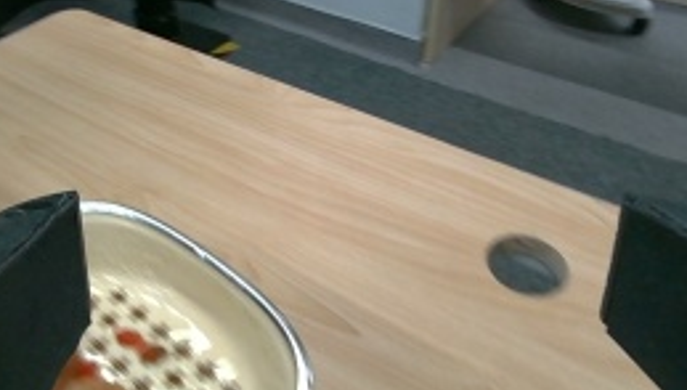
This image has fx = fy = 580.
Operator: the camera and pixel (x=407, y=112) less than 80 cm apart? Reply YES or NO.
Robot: NO
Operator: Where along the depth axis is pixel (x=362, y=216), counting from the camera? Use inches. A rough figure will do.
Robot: ~16 in
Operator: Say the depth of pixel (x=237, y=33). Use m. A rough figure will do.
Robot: ~1.80 m
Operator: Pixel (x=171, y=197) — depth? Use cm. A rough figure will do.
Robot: ~41 cm
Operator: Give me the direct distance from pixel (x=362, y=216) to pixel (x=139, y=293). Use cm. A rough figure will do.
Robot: ~20 cm
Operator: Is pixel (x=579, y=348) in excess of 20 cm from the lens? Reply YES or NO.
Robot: YES
